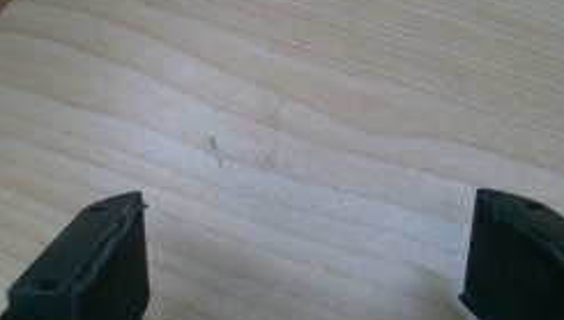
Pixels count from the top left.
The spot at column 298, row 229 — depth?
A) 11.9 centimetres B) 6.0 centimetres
A
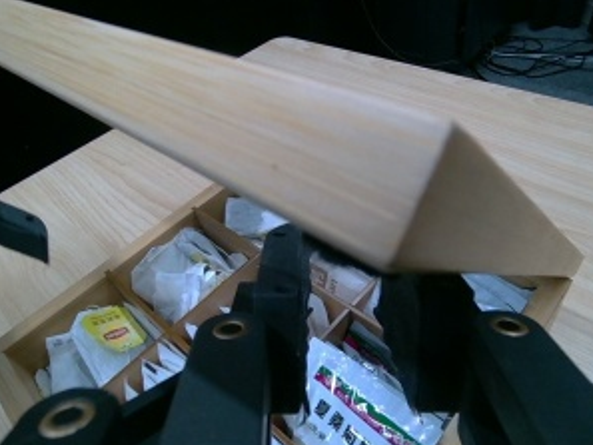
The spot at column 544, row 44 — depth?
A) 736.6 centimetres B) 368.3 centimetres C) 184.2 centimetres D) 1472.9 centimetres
C
